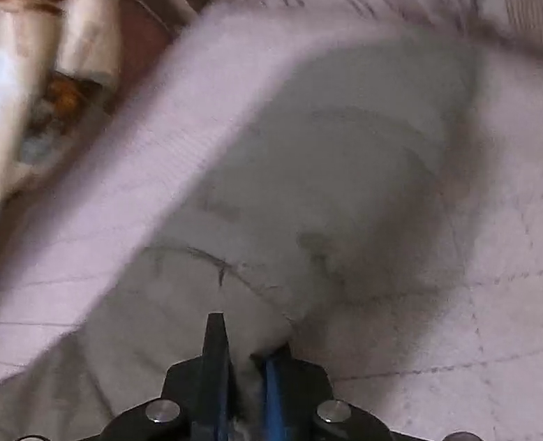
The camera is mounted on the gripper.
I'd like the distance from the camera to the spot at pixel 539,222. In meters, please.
0.166 m

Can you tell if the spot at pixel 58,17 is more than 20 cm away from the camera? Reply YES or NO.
YES

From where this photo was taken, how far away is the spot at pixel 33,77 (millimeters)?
276 mm

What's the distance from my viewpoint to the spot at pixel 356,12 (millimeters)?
277 mm

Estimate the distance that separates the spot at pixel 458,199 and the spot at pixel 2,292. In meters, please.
0.368 m

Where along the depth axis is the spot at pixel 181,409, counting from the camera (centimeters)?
7.7 cm

